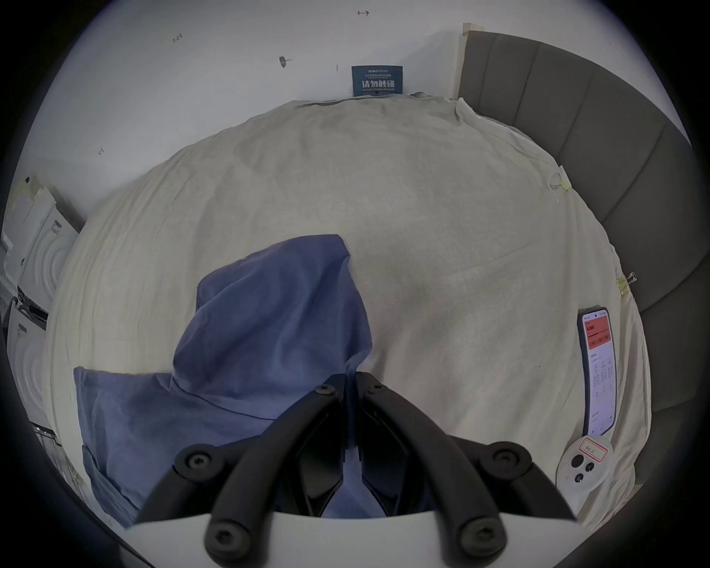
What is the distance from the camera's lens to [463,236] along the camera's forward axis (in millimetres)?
194

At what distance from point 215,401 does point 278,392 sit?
65 millimetres

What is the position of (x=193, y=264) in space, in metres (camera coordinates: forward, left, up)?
(0.211, 0.201, 0.025)

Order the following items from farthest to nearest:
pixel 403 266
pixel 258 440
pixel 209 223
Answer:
pixel 209 223 → pixel 403 266 → pixel 258 440

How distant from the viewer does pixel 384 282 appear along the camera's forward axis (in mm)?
180

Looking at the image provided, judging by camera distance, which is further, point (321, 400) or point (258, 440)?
point (321, 400)

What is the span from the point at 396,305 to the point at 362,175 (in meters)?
0.179

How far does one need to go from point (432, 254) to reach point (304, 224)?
0.448 ft

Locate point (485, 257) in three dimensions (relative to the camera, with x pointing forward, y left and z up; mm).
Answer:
(181, -128, 26)

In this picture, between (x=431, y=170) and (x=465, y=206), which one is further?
(x=431, y=170)

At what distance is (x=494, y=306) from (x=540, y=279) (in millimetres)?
72

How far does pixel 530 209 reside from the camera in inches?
7.99

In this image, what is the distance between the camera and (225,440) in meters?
0.121

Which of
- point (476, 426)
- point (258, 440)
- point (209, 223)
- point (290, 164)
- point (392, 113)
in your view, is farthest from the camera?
point (392, 113)

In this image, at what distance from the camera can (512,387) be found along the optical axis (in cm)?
13.0

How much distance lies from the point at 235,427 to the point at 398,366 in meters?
0.144

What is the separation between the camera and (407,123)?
0.334 meters

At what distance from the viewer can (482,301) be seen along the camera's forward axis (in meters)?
0.163

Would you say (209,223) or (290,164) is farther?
(290,164)

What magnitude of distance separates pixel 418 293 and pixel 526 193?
0.785ft

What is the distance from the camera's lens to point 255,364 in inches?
5.71

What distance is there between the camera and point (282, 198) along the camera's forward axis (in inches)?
9.59

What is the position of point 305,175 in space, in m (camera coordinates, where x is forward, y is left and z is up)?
(0.264, 0.070, 0.153)
